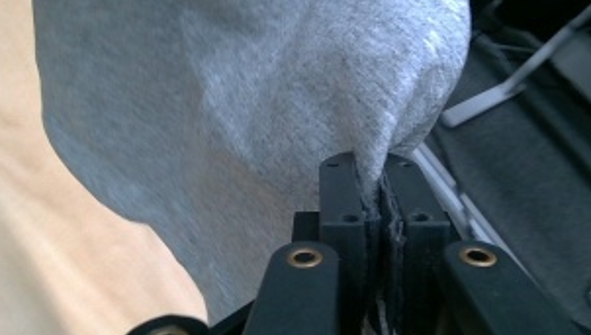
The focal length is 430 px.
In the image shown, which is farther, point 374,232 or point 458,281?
point 374,232

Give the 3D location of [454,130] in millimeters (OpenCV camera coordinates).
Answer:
(605, -141, 1565)

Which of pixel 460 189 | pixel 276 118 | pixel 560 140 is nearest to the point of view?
pixel 276 118

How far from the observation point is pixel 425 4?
0.10 metres

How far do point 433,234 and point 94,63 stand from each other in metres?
0.20

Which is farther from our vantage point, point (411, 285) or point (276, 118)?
point (276, 118)

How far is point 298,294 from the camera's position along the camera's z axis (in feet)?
0.20

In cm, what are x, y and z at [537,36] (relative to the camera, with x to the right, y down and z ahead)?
(114.5, -62.1, 190.7)

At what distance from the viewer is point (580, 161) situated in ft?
5.54

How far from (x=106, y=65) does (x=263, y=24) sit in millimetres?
98

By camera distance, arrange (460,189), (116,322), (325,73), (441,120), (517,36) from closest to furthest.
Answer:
(325,73), (116,322), (460,189), (441,120), (517,36)

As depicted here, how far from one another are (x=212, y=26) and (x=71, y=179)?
300mm

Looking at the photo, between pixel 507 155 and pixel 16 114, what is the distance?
158.7 centimetres

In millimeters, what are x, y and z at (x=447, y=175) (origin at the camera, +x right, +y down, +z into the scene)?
(531, 27, 1448)

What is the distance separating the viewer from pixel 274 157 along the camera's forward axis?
0.479ft

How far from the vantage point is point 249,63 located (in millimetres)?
165

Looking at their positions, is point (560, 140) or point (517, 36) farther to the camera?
point (517, 36)

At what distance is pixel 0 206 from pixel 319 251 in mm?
408

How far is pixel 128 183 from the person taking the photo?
0.25m

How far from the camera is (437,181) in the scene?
4.677ft

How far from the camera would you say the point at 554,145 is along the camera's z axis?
1.69m

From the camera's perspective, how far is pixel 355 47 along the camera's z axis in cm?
11.0

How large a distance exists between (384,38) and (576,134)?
2.07 m
